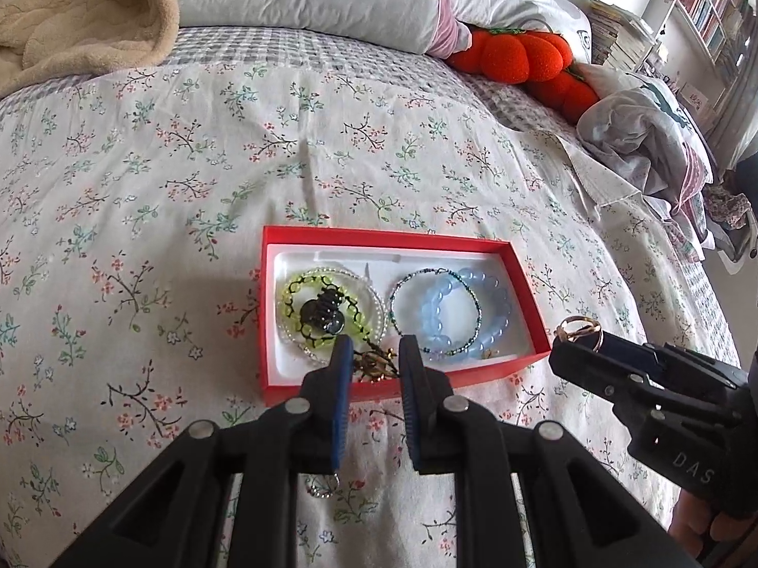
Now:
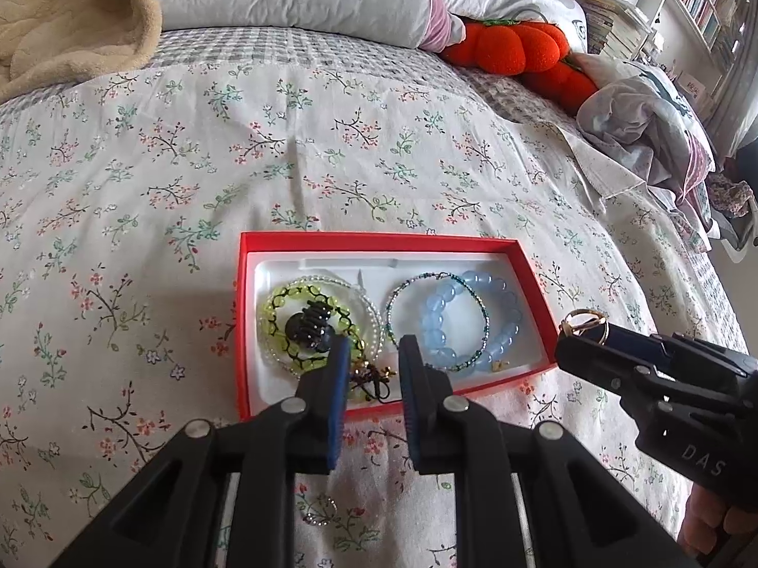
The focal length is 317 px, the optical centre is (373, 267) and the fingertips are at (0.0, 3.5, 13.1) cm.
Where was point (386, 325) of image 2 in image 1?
[389, 313]
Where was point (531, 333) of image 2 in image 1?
[520, 327]
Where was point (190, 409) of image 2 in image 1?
[207, 388]
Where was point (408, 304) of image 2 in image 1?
[410, 294]
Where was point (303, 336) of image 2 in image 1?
[317, 318]
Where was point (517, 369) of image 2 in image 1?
[505, 357]
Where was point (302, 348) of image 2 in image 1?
[315, 328]
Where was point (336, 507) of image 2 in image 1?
[338, 480]
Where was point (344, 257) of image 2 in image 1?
[353, 252]
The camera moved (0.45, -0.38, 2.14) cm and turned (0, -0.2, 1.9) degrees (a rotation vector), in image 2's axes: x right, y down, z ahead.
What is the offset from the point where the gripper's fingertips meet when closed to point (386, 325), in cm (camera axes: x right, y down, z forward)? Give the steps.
In image 1: (389, 313)
Lens distortion: small
Without the rotation = (389, 313) rotated by (0, 0.2, -1.9) degrees = (392, 312)
Shift in y = 312 - 325 = -13 px
Pixels from centre = 312 - 267 = 45 px
Depth = (focal length * move down - pixels from centre * move ahead) / shift = (317 * (-0.38) - 45 * 2.14) / (-13) = (-120.46 - 96.3) / (-13) = -216.76 / (-13) = 16.7 cm
Right of the camera = (x - centre x) * depth / focal length = (386 - 373) * 16.7 / 317 = 0.7 cm
Down from the camera = (y - centre y) * depth / focal length = (325 - 267) * 16.7 / 317 = 3.1 cm
From the fingertips = (right, down, depth) - fingertips = (0.7, 3.1, 16.7) - (0.0, 3.5, 13.1) = (0.7, -0.4, 3.6) cm
Is that point where the fingertips would close? no
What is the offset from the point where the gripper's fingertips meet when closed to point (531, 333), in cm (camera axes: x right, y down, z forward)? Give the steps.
In image 1: (520, 327)
Lens distortion: too large to triangulate
Depth ~ 17.9 cm
Right of the camera ~ 10.0 cm
Down from the camera ~ 4.2 cm
From the fingertips = (right, down, depth) - fingertips = (10.0, 4.2, 17.9) - (0.0, 3.5, 13.1) = (10.0, 0.7, 4.8) cm
Is that point where the fingertips would close? no
